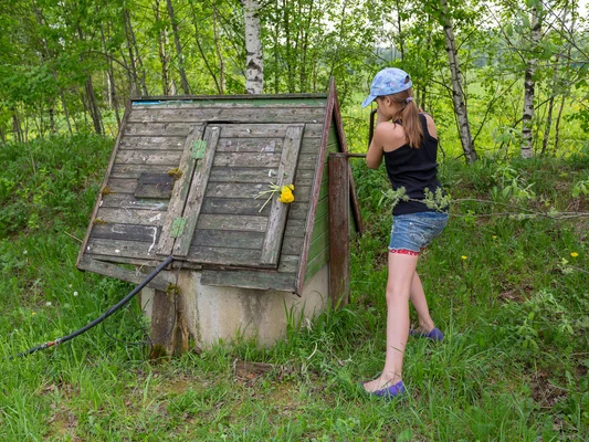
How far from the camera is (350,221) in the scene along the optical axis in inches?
198

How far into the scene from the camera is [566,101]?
10307mm

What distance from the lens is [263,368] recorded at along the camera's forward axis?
11.5ft

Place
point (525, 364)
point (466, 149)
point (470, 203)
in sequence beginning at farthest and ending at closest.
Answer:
point (466, 149)
point (470, 203)
point (525, 364)

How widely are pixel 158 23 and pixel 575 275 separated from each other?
6010 mm

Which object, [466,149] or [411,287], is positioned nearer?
[411,287]

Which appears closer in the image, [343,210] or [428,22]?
[343,210]

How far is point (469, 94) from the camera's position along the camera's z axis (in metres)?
8.30

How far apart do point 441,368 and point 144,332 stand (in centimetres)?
215

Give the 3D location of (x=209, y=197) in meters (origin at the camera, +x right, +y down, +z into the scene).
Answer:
(-0.61, -0.17, 3.71)

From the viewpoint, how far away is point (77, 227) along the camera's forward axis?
6076 mm

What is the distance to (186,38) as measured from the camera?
9.14m

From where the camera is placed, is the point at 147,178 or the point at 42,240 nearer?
the point at 147,178

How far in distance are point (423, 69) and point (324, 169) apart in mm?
3724

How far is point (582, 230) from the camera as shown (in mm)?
4888

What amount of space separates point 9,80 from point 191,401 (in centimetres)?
496

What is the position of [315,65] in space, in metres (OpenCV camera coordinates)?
(0.34, -2.54, 8.47)

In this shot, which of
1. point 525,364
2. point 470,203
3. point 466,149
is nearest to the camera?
point 525,364

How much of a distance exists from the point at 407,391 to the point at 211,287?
4.89 ft

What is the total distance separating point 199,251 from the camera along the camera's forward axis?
3522 millimetres

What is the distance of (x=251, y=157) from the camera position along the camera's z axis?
3762 millimetres

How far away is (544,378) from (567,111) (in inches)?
414

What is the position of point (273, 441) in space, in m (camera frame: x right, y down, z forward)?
(-0.11, 1.18, 2.76)
